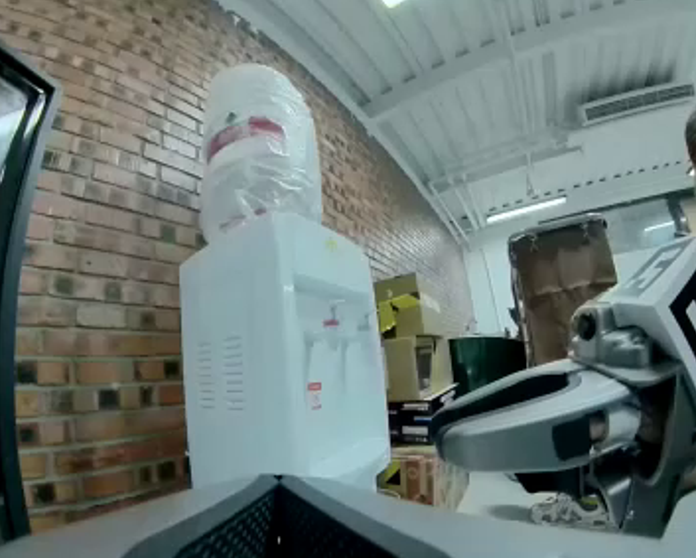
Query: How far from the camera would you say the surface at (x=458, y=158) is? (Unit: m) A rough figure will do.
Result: about 3.78 m
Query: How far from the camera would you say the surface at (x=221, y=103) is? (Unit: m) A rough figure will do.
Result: about 0.60 m
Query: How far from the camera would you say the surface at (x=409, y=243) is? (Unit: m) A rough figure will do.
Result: about 2.55 m
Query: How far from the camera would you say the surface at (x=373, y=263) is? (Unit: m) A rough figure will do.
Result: about 1.79 m
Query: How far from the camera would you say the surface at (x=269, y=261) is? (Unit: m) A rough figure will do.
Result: about 0.40 m
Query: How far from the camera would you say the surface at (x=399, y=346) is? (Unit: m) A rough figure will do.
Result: about 1.05 m
